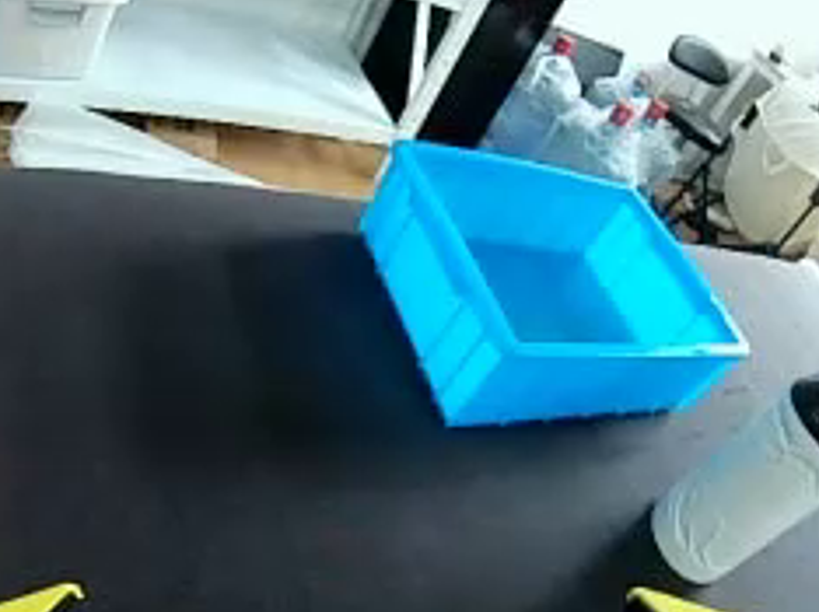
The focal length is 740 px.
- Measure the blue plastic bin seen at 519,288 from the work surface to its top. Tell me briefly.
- As it sits, the blue plastic bin seen at 519,288 is 7.3 centimeters tall.
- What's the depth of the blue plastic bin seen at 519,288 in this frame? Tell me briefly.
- In camera coordinates, the blue plastic bin seen at 519,288 has a depth of 50.9 centimeters.
